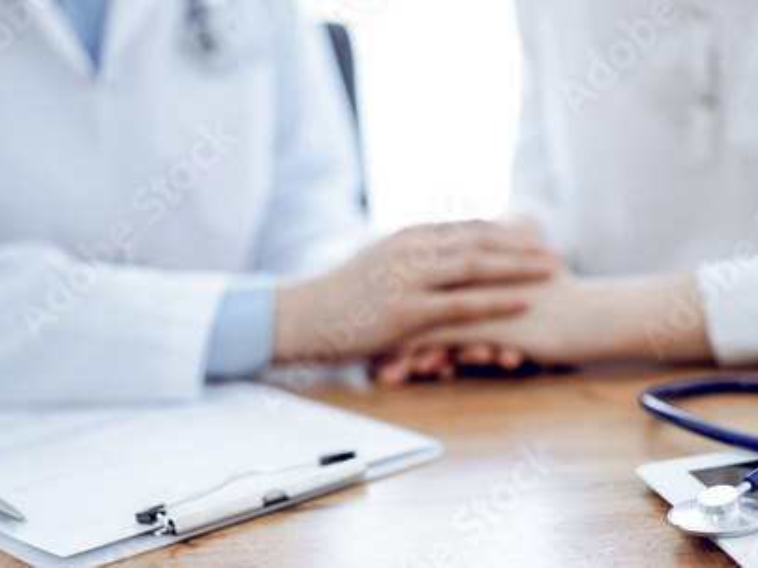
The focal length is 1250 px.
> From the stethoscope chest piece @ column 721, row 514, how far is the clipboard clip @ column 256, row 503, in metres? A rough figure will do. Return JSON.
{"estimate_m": 0.20}
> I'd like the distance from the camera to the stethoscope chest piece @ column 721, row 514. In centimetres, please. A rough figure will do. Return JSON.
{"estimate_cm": 52}
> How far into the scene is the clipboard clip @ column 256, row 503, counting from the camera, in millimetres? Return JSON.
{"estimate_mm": 565}
